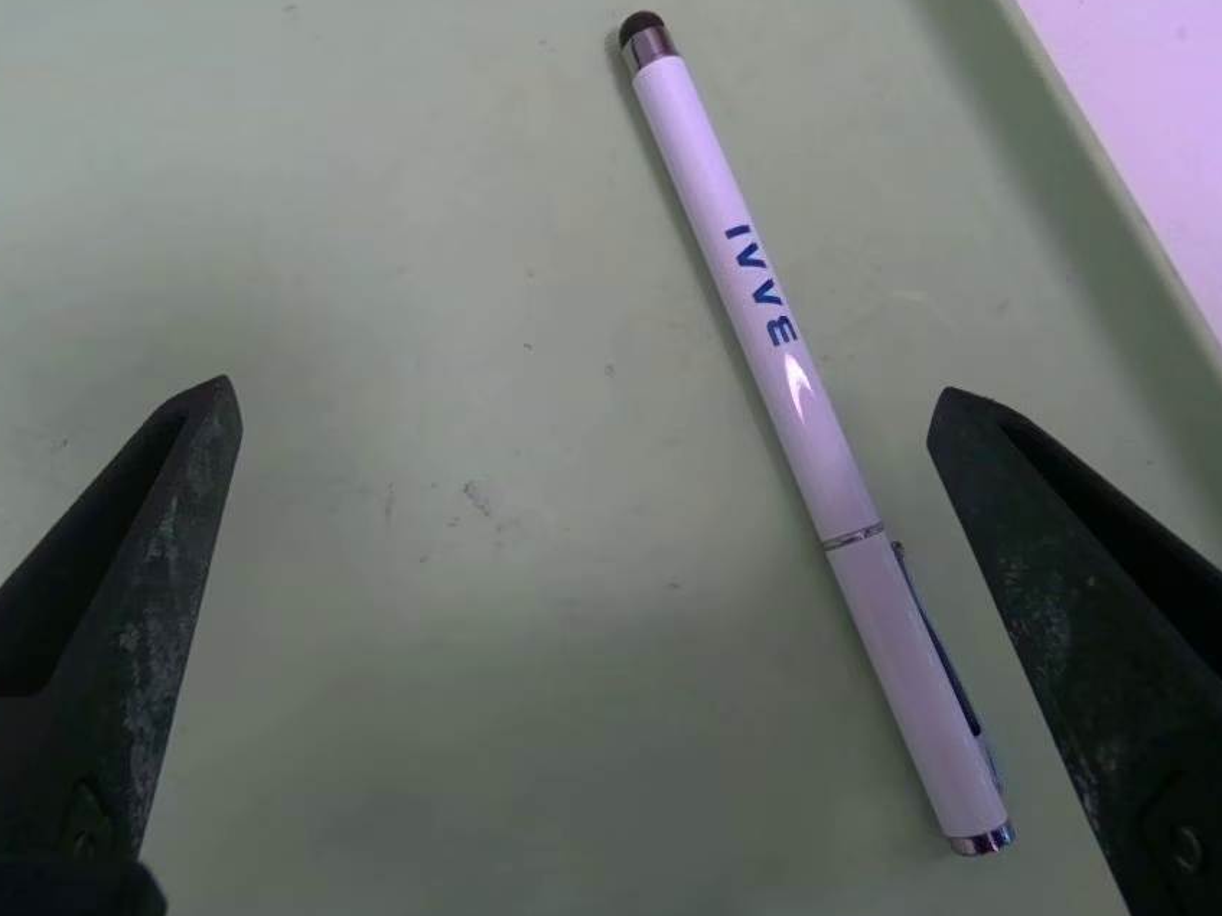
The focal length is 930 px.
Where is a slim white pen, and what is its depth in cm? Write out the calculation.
Pixel: (801, 394)
Edge pixels: (636, 15), (992, 851)
Span in the image = √((992 - 636)² + (851 - 15)²) = 909 px
Physical span ≈ 13.9 cm
Distance = focal length × physical span / span in the image = 930 × 13.9 / 909 = 14.2 cm
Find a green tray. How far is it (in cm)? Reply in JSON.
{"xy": [22, 134], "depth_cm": 16.6}
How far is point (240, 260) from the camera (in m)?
0.159
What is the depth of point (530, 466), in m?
0.150
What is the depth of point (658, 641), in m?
0.144
